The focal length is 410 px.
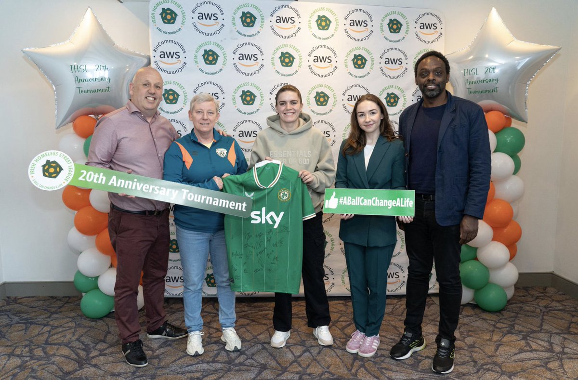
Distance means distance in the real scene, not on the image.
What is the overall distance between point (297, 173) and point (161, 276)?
1219 mm

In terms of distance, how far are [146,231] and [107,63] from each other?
1.39 m

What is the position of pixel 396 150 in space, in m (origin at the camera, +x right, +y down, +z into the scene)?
(0.67, -0.25, 2.52)

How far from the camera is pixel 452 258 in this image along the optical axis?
2438mm

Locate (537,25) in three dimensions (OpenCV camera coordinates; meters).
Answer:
(2.38, -1.57, 3.88)

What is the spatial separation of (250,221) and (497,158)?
2.17m

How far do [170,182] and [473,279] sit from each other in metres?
2.59

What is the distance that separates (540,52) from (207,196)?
279 centimetres

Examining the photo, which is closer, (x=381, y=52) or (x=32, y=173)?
(x=32, y=173)

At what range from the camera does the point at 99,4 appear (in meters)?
3.62

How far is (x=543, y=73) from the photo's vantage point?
391 centimetres

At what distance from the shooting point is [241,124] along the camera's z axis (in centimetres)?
364

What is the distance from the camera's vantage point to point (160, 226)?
2709 millimetres

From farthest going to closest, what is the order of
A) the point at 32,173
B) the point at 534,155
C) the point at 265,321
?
1. the point at 534,155
2. the point at 265,321
3. the point at 32,173

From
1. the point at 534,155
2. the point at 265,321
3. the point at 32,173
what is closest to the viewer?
the point at 32,173

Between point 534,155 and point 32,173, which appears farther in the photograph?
point 534,155

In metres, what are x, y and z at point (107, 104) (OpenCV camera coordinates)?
(-1.41, -0.66, 3.16)

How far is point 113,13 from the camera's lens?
363 centimetres

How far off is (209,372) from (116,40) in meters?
2.94

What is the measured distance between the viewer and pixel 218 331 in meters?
3.06

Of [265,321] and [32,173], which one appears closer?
[32,173]

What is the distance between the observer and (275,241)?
8.56 feet

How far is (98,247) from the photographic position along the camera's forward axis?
321cm
